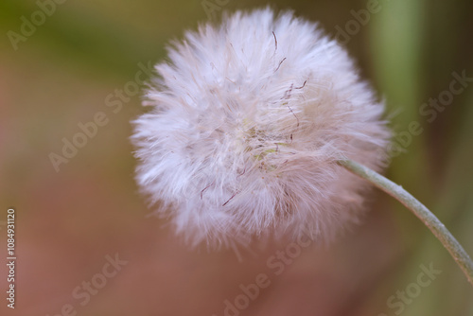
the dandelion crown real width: 0.032 metres
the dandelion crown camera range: 0.074 metres
